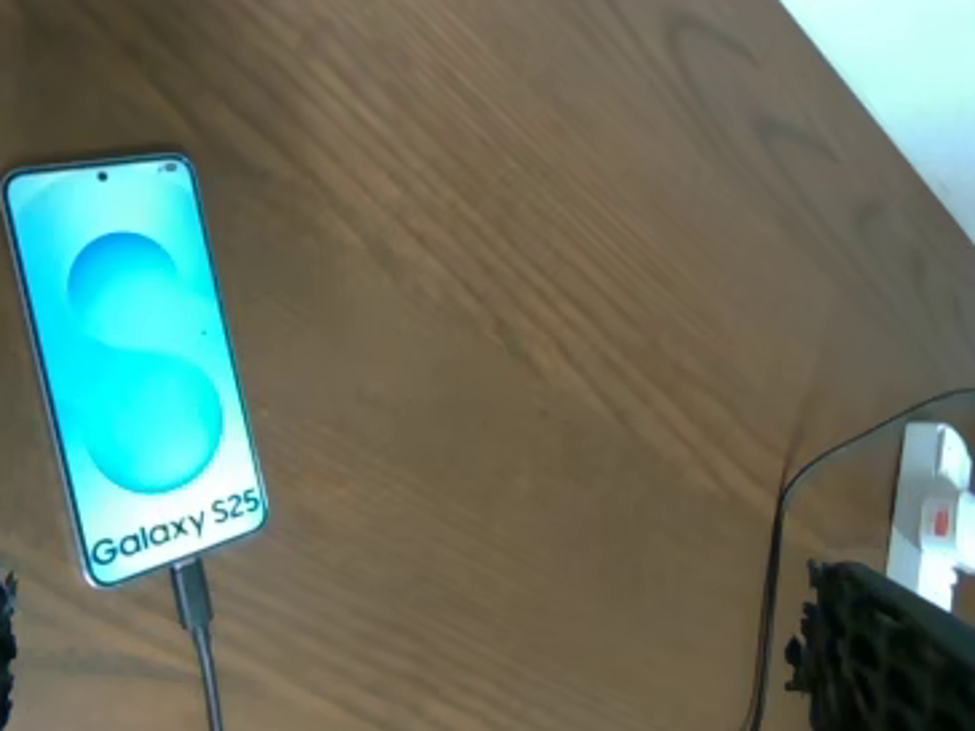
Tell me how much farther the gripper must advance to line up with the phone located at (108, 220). approx. 0.218 meters
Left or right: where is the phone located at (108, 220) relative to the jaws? left
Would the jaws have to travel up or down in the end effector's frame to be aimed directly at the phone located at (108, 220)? down
